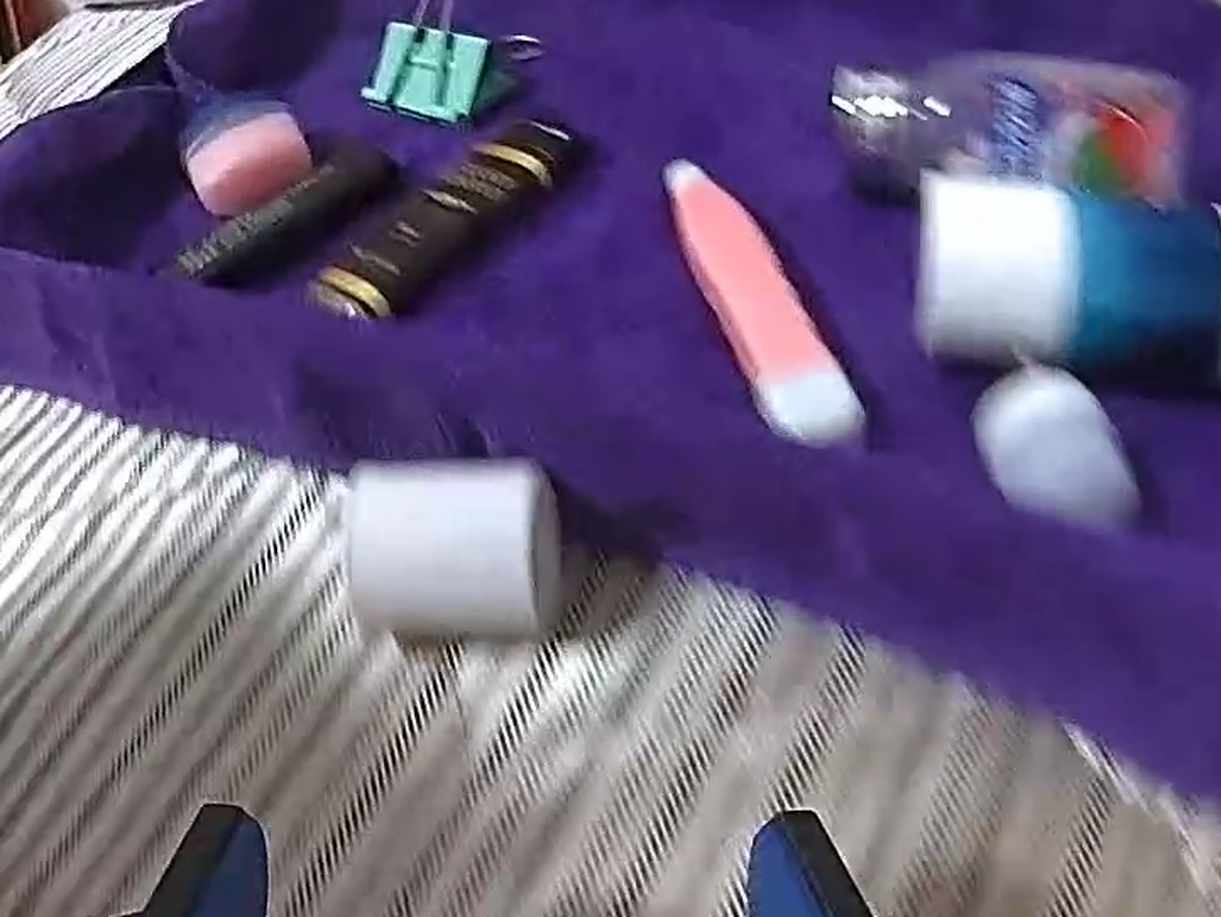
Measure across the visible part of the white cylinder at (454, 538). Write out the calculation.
True span ≈ 2.9 cm
Edges: (454, 462), (454, 638)
Span in pixels = 638 − 462 = 176 px
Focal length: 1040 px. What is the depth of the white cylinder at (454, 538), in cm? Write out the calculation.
Depth = focal length × true span / span in pixels = 1040 × 2.9 / 176 = 17.1 cm
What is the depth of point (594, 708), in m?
0.172
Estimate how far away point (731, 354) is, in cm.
20.5
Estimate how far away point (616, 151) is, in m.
0.255
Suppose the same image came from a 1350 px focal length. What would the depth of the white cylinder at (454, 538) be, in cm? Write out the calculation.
Depth = focal length × true span / span in pixels = 1350 × 2.9 / 176 = 22.2 cm
